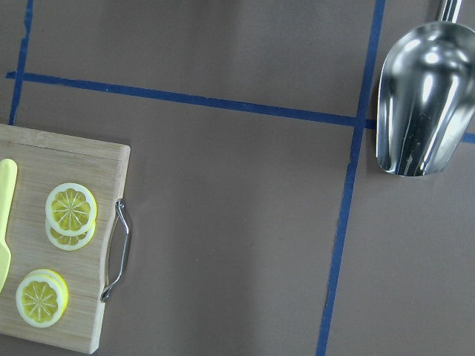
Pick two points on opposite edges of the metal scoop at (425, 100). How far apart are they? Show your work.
Actual size ≈ 14.4 cm
Endpoints: (425, 24), (425, 173)
Size in pixels = 173 − 24 = 149 px
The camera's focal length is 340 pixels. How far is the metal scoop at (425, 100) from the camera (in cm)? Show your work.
Distance = focal length × actual size / size in pixels = 340 × 14.4 / 149 = 32.9 cm
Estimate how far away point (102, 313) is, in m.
0.395
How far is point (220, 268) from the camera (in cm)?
38.7
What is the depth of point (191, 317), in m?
0.391
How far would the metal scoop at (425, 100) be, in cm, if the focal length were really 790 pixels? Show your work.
Distance = focal length × actual size / size in pixels = 790 × 14.4 / 149 = 76.3 cm
